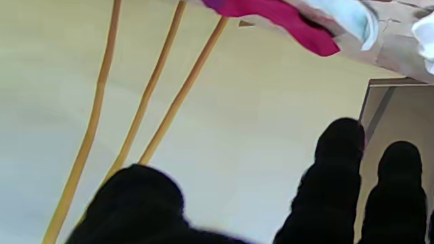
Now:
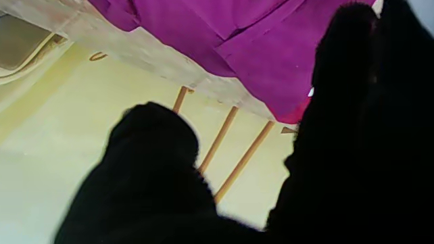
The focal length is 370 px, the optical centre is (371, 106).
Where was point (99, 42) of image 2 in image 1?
out of view
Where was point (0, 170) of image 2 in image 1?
out of view
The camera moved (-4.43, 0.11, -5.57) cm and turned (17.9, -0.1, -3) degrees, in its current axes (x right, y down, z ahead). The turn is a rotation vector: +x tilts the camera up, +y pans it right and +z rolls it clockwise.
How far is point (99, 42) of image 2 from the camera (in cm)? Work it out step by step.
Same point in image 1: out of view, so can't triangulate
Depth ≈ 58.5 cm
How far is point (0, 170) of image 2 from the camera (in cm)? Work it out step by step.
Same point in image 1: out of view, so can't triangulate
Depth ≈ 53.5 cm
